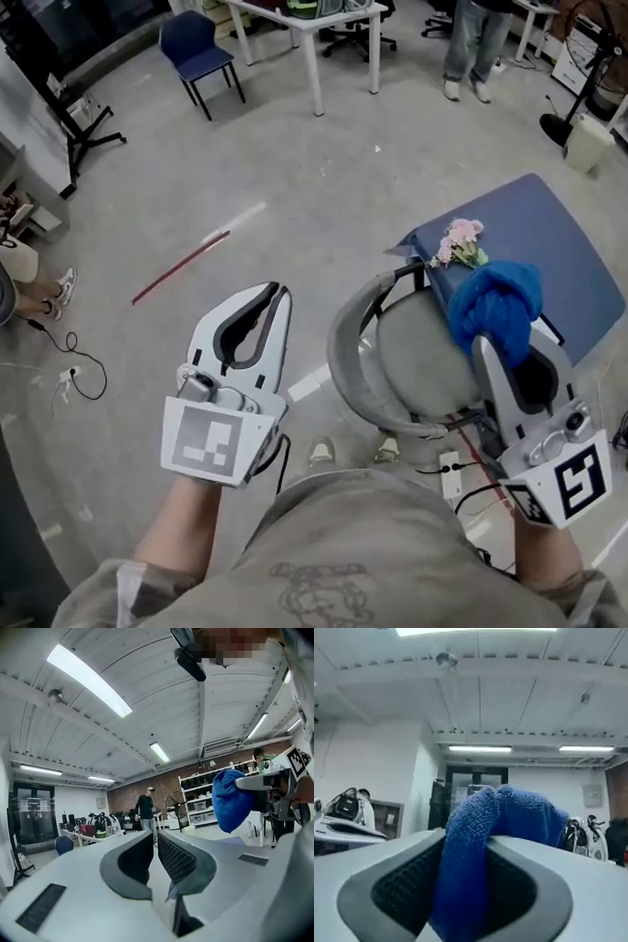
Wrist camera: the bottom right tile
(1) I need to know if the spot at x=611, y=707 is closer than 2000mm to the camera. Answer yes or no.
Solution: no
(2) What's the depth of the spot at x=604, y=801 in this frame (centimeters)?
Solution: 479.1cm
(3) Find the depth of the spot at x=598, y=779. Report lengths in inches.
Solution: 192.9in
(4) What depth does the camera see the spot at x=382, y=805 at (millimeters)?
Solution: 2729mm
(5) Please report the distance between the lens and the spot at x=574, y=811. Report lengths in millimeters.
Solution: 4826mm
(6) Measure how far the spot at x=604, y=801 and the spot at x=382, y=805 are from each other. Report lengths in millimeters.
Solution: 5653mm
